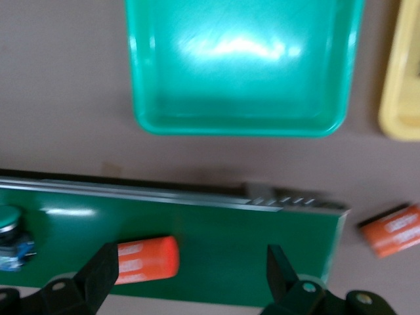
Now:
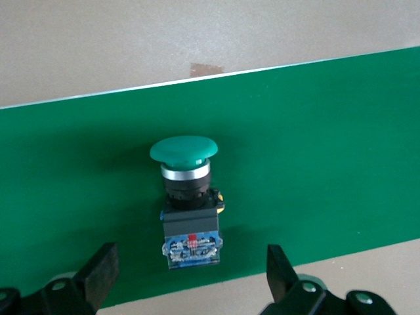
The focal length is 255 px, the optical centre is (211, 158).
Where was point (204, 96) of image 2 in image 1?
[76, 202]
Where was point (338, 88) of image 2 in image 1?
[150, 215]
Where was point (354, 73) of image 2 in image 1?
[159, 210]
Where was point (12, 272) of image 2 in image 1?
out of view
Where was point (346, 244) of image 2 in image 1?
[154, 293]
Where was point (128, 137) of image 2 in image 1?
[38, 212]
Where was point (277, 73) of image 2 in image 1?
[115, 200]
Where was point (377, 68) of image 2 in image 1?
[173, 210]
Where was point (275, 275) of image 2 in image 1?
on the gripper
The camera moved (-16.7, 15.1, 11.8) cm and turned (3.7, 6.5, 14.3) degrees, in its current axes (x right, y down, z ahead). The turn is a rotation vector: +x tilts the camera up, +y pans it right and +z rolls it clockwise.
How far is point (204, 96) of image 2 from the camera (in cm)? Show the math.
Match in image 1: (76, 202)
Lens distortion: small
Corrected for the turn = (76, 202) rotated by (-3.7, -6.5, -14.3) degrees = (53, 261)
Shift in y = 261 − 96 = 165 px
Pixels from centre = 261 − 158 = 103 px
Depth = (focal length × move down − pixels from centre × move ahead) ÷ shift = (255 × 15.1 − 103 × 11.8) ÷ 165 = (3850.5 − 1215.4) ÷ 165 = 2635.1 ÷ 165 = 16.0 cm
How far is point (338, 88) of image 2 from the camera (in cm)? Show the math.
Match in image 1: (150, 215)
Lens distortion: small
Corrected for the turn = (150, 215) rotated by (-3.7, -6.5, -14.3) degrees = (136, 252)
Shift in x = 136 − 338 = -202 px
Pixels from centre = 136 − 211 = -75 px
Depth = (focal length × move right − pixels from centre × move ahead) ÷ shift = (255 × (-16.7) − (-75) × 11.8) ÷ (-202) = (-4258.5 − (-885)) ÷ (-202) = -3373.5 ÷ (-202) = 16.7 cm
